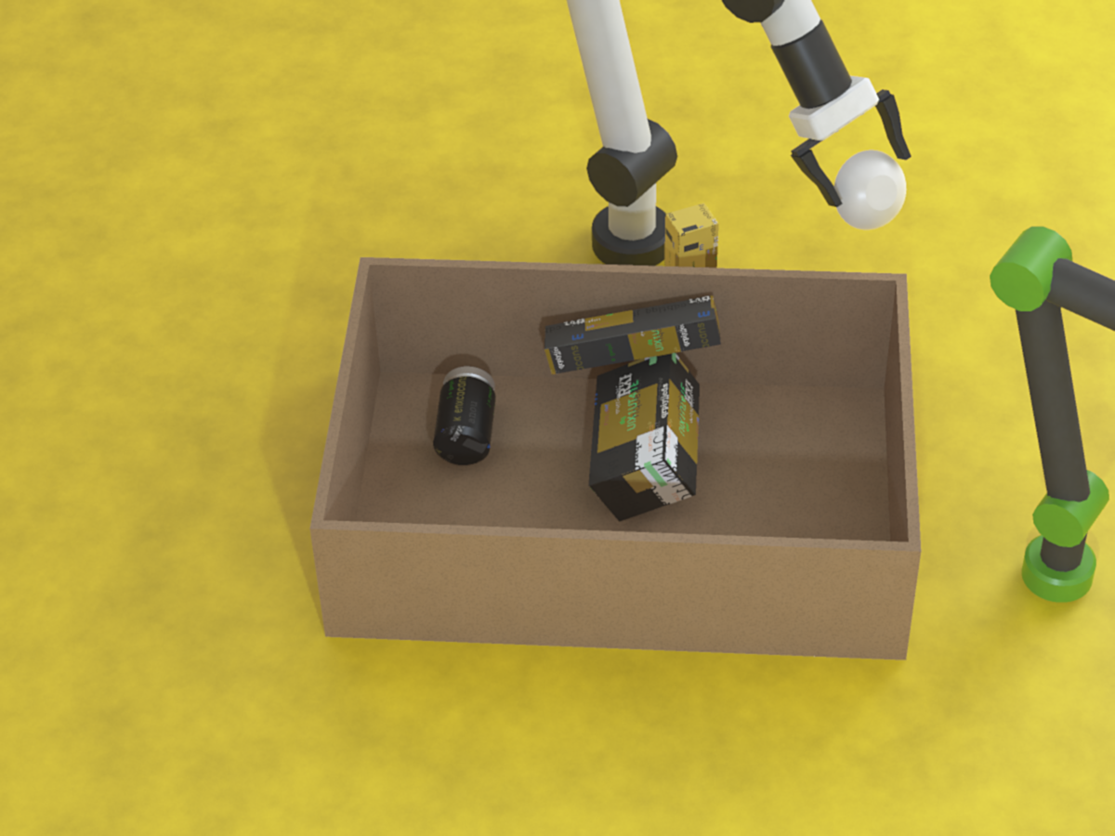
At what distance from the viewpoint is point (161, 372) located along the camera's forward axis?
2743mm

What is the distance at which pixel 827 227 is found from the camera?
289.6 centimetres

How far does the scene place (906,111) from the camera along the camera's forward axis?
3049 millimetres

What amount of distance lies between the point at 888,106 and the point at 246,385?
794 mm

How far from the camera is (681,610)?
239.7 cm

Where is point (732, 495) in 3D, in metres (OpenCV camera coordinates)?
(0.191, 0.085, 2.588)

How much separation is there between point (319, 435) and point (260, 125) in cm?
56.4

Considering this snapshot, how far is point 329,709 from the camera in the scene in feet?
7.876

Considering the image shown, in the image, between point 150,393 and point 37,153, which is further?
point 37,153

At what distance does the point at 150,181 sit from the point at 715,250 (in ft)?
2.536

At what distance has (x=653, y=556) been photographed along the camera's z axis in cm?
234.0

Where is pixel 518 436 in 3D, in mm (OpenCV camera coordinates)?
(-44, 20, 2657)

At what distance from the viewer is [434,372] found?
8.944ft

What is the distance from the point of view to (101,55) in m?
3.164

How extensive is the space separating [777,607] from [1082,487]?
1.084 ft

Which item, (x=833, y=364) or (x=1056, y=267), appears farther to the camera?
(x=833, y=364)

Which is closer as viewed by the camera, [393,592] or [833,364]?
[393,592]
